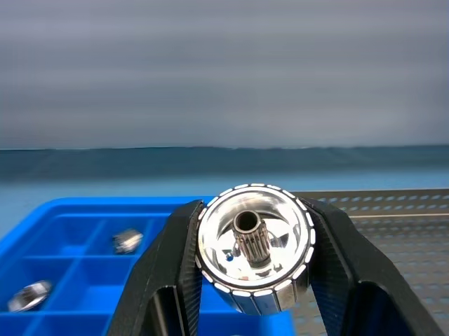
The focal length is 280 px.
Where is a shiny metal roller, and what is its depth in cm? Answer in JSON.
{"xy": [254, 248], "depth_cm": 7.7}
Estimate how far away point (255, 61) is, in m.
0.472
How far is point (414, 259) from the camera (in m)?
0.307
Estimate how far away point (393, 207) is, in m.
0.379
